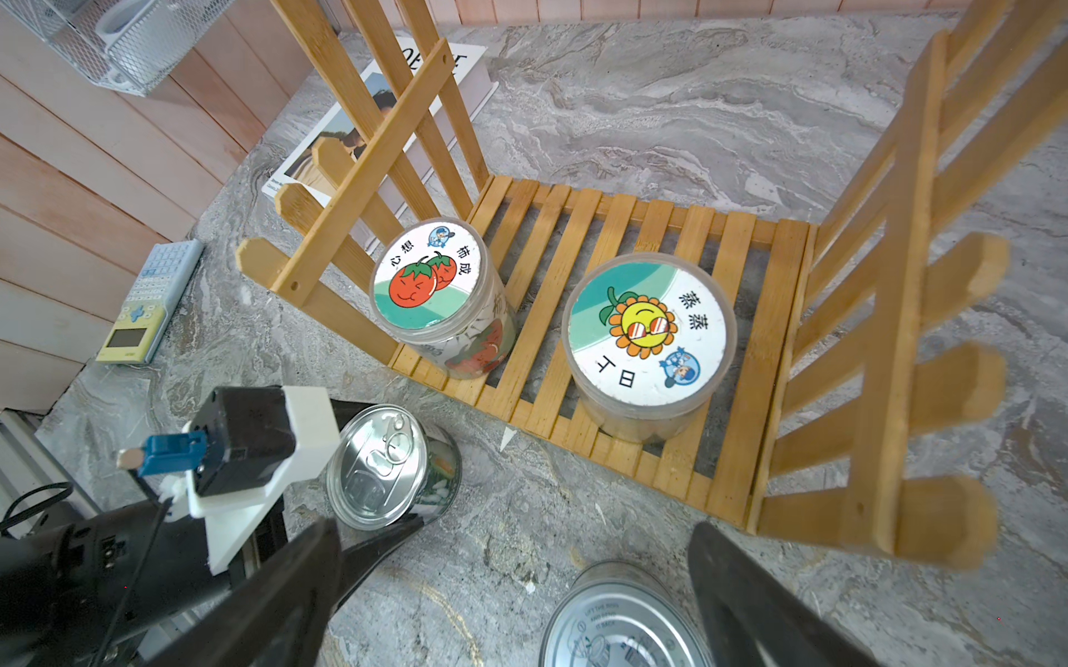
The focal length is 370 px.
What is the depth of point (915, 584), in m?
0.204
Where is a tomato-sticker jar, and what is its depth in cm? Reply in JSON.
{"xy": [439, 304], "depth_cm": 22.8}
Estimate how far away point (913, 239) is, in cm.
13.5
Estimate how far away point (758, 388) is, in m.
0.242
